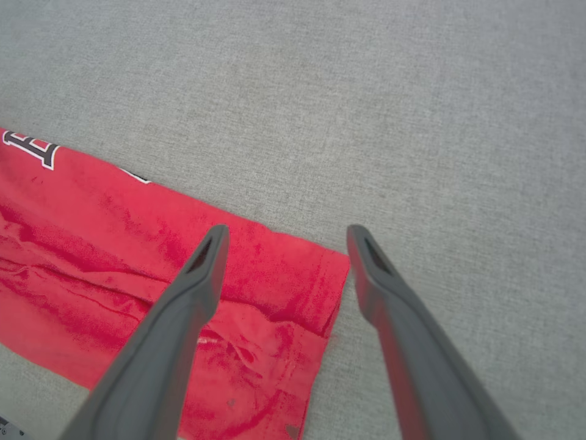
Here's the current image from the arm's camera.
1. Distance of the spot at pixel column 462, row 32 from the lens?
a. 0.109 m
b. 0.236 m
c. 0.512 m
b. 0.236 m
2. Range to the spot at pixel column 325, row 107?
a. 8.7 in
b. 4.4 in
a. 8.7 in
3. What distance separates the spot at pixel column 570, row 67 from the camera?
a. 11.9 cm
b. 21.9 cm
b. 21.9 cm
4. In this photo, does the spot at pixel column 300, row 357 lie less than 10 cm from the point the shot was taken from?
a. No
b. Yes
a. No
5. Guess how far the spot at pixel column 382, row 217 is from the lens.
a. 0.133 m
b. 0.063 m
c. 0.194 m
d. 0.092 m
c. 0.194 m
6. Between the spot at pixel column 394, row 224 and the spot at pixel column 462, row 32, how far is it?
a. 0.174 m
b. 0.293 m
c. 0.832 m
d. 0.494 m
a. 0.174 m
